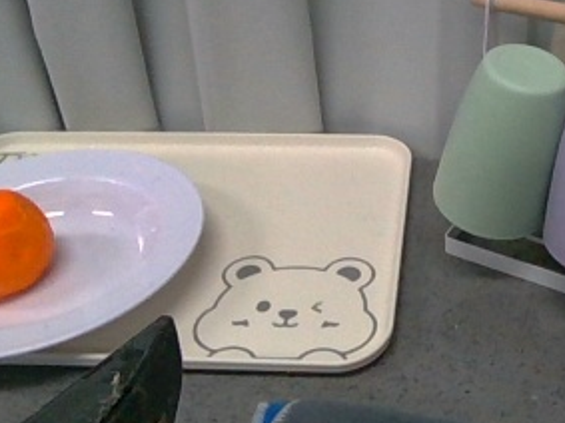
depth at point (438, 368)	47.9 cm.
point (274, 388) to point (212, 52) dist	29.9 cm.
distance from camera to point (290, 310)	53.5 cm.
